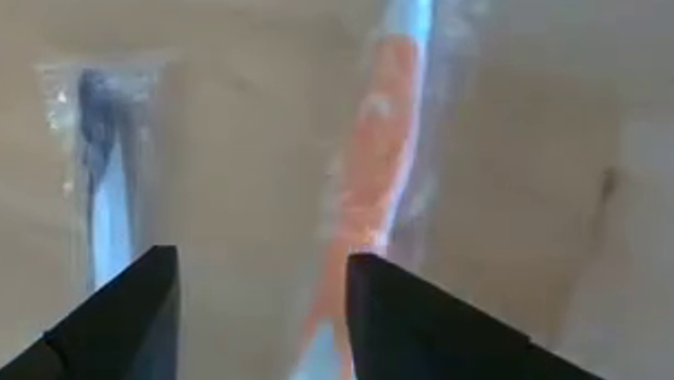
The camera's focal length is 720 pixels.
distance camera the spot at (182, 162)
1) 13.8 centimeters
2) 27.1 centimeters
1)
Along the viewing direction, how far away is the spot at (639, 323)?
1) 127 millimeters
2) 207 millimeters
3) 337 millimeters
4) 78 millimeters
1)
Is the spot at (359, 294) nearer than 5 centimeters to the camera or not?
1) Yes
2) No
2)
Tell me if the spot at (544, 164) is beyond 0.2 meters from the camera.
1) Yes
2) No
2)
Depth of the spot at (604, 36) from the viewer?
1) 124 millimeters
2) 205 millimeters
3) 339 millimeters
1)
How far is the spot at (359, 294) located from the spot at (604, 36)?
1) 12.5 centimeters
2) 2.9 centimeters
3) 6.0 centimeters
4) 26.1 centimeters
3)
